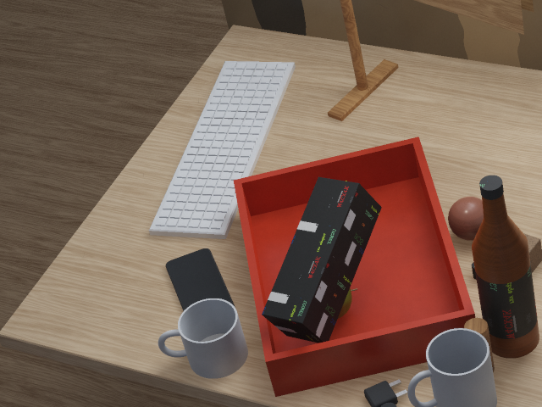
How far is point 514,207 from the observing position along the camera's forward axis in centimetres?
260.8

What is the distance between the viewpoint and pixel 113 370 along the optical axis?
99.83 inches

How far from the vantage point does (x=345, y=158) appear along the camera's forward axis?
8.705ft

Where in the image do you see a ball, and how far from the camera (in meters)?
[466, 217], 2.528 meters

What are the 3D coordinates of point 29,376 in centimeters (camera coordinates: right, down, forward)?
(-52.4, 37.5, 366.0)

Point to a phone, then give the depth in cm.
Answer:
[196, 278], 261.4 cm

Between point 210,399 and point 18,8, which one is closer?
point 210,399

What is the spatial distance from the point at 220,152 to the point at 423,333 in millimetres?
599

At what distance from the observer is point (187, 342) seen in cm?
242.9

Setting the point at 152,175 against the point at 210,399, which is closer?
the point at 210,399

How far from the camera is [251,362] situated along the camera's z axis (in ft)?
8.113

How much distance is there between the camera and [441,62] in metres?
2.906

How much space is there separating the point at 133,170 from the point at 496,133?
2.003 feet

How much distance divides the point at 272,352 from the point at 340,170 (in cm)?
40.5

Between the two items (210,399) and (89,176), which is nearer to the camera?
(210,399)

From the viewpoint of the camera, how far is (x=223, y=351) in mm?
2429

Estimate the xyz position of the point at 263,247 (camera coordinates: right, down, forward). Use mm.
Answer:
(-11, 68, 2645)

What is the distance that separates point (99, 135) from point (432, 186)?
1.808 metres

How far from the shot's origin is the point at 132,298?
8.600 ft
